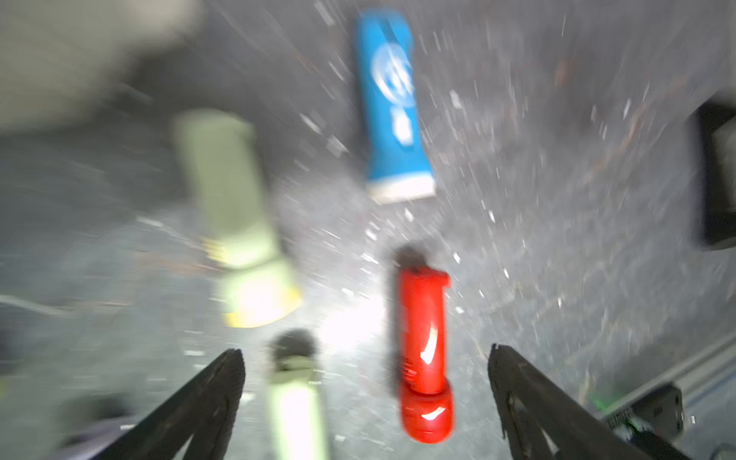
**Is the gap between the camera and pixel <184, 284> smaller than 50 cm? Yes or no?**
yes

**i need the depth for pixel <235, 222>
A rough figure will do.**
16 cm

**Figure out whether pixel <177, 289> or pixel <537, 129> is nearer the camera.**
pixel <177, 289>

**If I'm looking through this camera, how far away is pixel <205, 346>? A rough figure will do.**
20 cm

**How far does the camera sit from pixel <157, 182>? A rough figure will do.**
18 cm

**What distance is pixel <72, 316> from the camera at? A rough figure will do.**
17 cm

